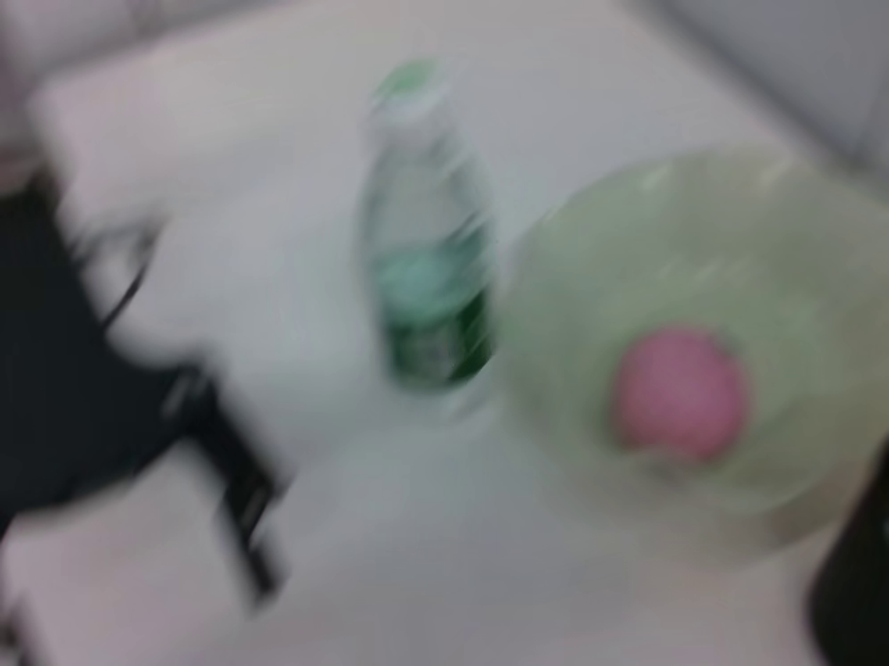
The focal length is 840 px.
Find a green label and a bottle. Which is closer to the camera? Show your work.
Green label: at (442, 353), depth ≈ 40.1 cm
Bottle: at (424, 211), depth ≈ 35.5 cm
Compare the depths: 35.5 < 40.1
Answer: bottle
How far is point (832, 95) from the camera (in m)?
0.517
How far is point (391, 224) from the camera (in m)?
0.353
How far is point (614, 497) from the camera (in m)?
0.414
